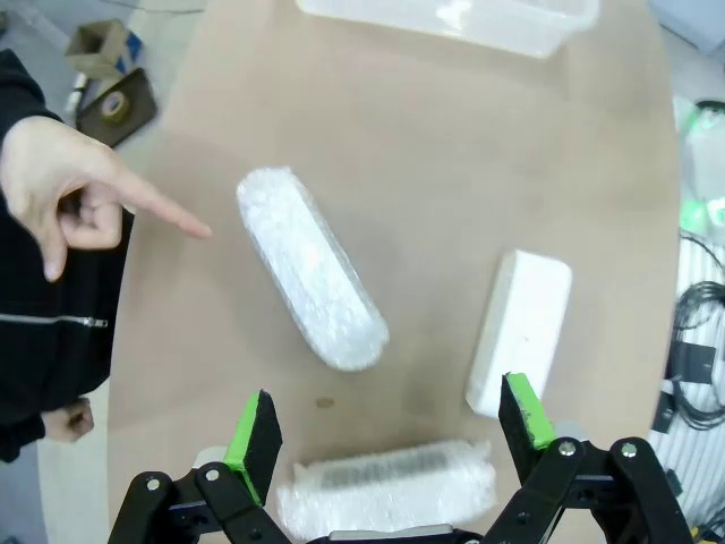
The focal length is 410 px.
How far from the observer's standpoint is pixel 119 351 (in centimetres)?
38.9

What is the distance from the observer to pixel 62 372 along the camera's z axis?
1.308 feet

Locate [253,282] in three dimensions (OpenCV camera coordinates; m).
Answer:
(-0.104, 0.006, 0.384)

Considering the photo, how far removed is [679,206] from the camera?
1.194 feet

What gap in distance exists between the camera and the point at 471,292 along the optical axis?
0.37 metres

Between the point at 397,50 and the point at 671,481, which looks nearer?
the point at 397,50

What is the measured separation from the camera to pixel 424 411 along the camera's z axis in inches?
14.46

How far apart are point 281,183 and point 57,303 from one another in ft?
1.00

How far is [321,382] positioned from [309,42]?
357mm

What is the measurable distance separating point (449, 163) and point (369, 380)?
8.63 inches

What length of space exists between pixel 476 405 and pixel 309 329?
14.4 centimetres

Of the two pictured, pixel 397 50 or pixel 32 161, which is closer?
pixel 32 161

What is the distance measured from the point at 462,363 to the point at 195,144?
351 mm

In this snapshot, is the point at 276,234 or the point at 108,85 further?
the point at 108,85

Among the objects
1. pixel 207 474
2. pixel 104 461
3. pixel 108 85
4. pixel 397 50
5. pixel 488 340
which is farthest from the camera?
pixel 108 85

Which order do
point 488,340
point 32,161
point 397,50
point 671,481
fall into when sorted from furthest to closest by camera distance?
point 671,481 > point 397,50 > point 488,340 > point 32,161

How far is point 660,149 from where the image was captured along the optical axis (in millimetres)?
369

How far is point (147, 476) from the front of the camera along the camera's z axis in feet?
0.29

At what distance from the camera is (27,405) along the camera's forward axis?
13.96 inches

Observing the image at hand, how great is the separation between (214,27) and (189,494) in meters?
0.49

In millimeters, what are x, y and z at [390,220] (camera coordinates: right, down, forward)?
(27, -52, 380)

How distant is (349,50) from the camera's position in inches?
15.51

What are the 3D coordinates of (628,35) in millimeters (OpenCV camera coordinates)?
(342, -309, 379)
